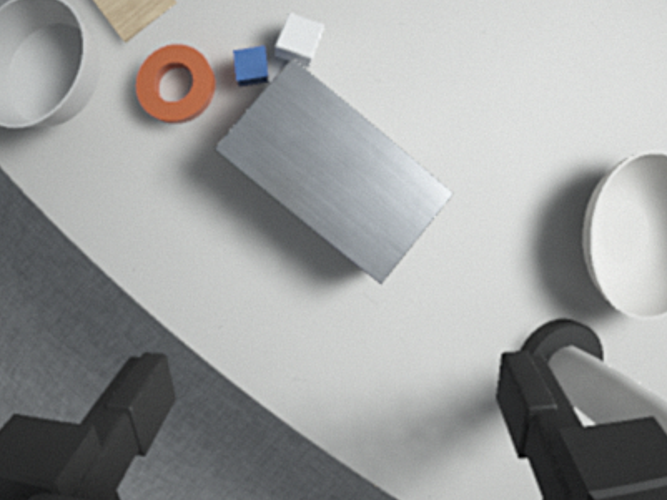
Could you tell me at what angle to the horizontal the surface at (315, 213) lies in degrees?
0
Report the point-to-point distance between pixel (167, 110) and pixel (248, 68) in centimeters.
7.1
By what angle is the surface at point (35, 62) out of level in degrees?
0
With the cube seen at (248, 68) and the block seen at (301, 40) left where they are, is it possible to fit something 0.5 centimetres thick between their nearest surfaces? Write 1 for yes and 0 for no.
1
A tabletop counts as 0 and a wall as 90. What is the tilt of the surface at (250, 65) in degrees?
0
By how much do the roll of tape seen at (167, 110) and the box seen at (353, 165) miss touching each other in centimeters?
3.5
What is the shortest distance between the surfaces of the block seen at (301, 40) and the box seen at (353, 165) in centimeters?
1.1
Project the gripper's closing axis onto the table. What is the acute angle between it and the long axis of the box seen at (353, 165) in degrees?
40
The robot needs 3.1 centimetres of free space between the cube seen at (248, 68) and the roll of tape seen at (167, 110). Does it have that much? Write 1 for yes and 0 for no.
0
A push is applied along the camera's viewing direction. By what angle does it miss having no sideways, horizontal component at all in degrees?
8
